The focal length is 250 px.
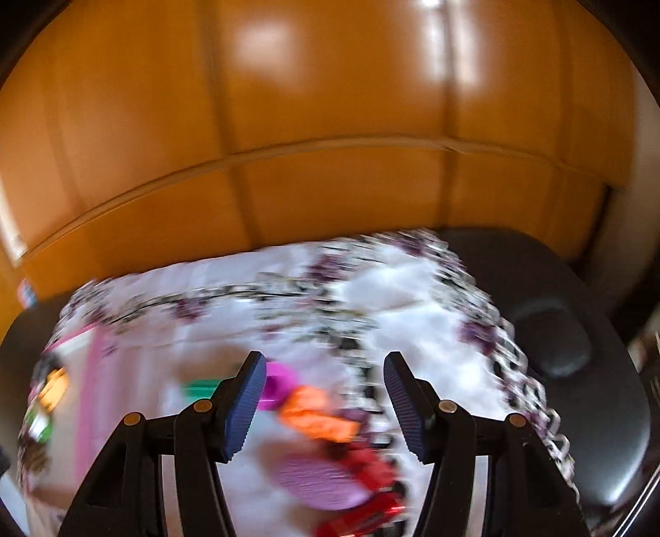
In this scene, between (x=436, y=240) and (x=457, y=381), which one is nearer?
(x=457, y=381)

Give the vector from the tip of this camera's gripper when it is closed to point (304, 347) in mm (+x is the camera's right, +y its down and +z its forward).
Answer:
(-24, 29, 147)

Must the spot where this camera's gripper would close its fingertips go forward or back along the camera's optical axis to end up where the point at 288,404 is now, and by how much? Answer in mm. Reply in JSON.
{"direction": "forward", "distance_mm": 82}

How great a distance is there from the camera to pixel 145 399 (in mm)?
224

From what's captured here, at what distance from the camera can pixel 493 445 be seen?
2.29 inches

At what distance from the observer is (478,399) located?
204 millimetres

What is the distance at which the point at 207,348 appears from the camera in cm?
27.9

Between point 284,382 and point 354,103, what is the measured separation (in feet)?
1.304

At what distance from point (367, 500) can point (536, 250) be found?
0.519 meters

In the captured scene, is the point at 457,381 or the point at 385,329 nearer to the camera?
the point at 457,381

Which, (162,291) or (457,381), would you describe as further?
(162,291)

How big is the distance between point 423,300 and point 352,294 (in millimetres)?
94

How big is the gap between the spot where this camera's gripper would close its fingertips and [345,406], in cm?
12.1

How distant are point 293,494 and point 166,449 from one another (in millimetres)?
139

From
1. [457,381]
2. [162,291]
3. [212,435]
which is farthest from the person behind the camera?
[162,291]

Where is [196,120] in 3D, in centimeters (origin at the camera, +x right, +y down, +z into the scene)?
(-20.1, -26.5, 29.8)

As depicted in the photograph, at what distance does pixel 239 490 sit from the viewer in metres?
0.161

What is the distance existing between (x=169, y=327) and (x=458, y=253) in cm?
45.4

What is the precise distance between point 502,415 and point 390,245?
0.299 meters

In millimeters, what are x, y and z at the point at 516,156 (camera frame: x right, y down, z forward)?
(418, -287, 376)

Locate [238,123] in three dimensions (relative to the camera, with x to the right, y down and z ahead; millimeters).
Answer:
(-134, -256, 317)

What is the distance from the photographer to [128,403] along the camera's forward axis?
0.216 m

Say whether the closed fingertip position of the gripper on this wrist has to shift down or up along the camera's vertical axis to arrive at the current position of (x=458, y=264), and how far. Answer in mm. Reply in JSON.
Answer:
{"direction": "up", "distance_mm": 74}

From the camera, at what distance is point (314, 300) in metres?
0.324

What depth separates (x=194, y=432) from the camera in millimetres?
61

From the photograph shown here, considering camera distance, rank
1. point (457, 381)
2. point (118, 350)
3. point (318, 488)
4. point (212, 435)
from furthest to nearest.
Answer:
point (118, 350)
point (457, 381)
point (318, 488)
point (212, 435)

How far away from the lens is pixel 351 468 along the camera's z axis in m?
0.157
